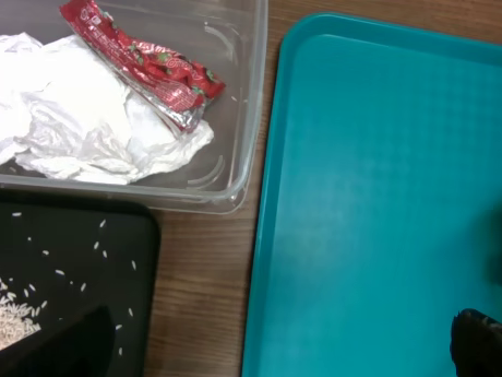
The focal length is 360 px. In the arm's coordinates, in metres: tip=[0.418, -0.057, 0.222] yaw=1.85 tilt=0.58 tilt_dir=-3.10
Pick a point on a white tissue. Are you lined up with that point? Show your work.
White tissue: pixel (57, 116)
Spot straight below the gripper: (243, 262)
Error right in the picture: about -0.151 m
Error up in the picture: about 0.115 m
Picture right, in the arm's axes = (cos(yaw), sin(yaw)) = (cos(1.85), sin(1.85)) = (-0.276, 0.961)
Picture up, in the arm's axes = (-sin(yaw), cos(yaw)) = (-0.961, -0.276)
Move = error right * picture right + error up * picture up = -0.151 * (-0.276, 0.961) + 0.115 * (-0.961, -0.276) = (-0.069, -0.177) m
Target = tip + move = (0.418, -0.057) + (-0.069, -0.177) = (0.349, -0.234) m
Length of the move = sqrt((-0.069)^2 + (-0.177)^2) = 0.190 m
Lined up (within 0.02 m)? 0.190 >= 0.02, so no
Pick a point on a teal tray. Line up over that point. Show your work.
Teal tray: pixel (394, 246)
Spot straight below the gripper: (243, 262)
Error right in the picture: about 0.143 m
Error up in the picture: about 0.015 m
Picture right, in the arm's axes = (cos(yaw), sin(yaw)) = (cos(1.85), sin(1.85)) = (-0.276, 0.961)
Picture up, in the arm's axes = (-sin(yaw), cos(yaw)) = (-0.961, -0.276)
Move = error right * picture right + error up * picture up = 0.143 * (-0.276, 0.961) + 0.015 * (-0.961, -0.276) = (-0.054, 0.133) m
Target = tip + move = (0.418, -0.057) + (-0.054, 0.133) = (0.364, 0.076) m
Length of the move = sqrt((-0.054)^2 + 0.133^2) = 0.144 m
Lined up already (within 0.02 m)? 0.144 >= 0.02, so no
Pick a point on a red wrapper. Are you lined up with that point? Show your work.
Red wrapper: pixel (178, 85)
Spot straight below the gripper: (243, 262)
Error right in the picture: about -0.058 m
Error up in the picture: about 0.142 m
Picture right, in the arm's axes = (cos(yaw), sin(yaw)) = (cos(1.85), sin(1.85)) = (-0.276, 0.961)
Picture up, in the arm's axes = (-sin(yaw), cos(yaw)) = (-0.961, -0.276)
Move = error right * picture right + error up * picture up = -0.058 * (-0.276, 0.961) + 0.142 * (-0.961, -0.276) = (-0.120, -0.095) m
Target = tip + move = (0.418, -0.057) + (-0.120, -0.095) = (0.298, -0.152) m
Length of the move = sqrt((-0.120)^2 + (-0.095)^2) = 0.153 m
Lined up (within 0.02 m)? 0.153 >= 0.02, so no
